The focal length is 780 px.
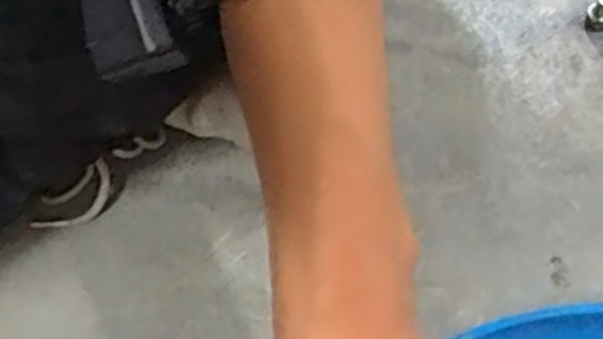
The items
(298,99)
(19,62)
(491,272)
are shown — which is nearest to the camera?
(298,99)

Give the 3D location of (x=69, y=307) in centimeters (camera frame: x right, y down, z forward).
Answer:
(-10.7, 6.3, 36.9)

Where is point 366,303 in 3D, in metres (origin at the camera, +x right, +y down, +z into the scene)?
(0.018, 0.038, 0.222)

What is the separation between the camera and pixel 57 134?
0.32m

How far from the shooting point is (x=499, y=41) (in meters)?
0.41

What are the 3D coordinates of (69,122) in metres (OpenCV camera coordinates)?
(-0.091, -0.019, 0.313)

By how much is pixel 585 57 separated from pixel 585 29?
1.7cm

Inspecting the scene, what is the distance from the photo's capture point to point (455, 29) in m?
0.42

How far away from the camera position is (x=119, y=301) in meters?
0.37

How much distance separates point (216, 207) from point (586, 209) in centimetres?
17.5

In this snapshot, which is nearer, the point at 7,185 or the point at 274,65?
the point at 274,65

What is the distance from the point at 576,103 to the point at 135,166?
0.22m

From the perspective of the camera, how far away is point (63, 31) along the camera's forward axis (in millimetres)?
298

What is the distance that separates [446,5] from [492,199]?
120mm

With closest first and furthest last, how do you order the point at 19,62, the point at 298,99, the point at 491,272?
the point at 298,99 < the point at 19,62 < the point at 491,272

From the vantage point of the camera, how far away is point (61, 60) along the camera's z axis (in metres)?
0.30

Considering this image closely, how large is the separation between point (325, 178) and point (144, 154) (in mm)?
195

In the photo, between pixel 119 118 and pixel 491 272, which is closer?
pixel 119 118

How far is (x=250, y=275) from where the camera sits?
0.37 meters

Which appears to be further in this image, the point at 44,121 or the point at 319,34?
the point at 44,121

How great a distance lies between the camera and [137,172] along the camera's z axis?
1.294ft

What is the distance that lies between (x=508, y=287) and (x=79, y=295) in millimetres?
197

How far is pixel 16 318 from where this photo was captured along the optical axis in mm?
369
